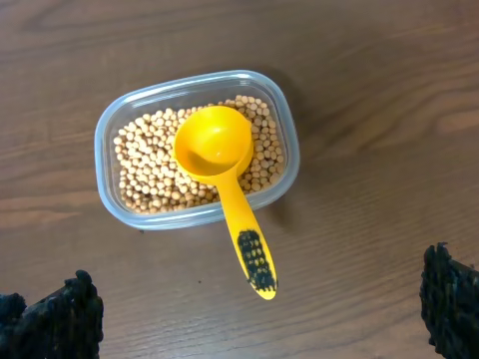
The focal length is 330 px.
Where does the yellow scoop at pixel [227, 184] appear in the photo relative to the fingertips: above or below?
Above.
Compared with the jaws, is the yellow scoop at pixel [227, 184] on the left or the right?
Left.
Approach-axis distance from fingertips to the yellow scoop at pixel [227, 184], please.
Approximately 14.5 centimeters.
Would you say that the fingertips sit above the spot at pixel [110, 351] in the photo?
Yes.
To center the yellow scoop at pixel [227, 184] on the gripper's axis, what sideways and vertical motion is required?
1.7 centimeters left, 3.4 centimeters down.
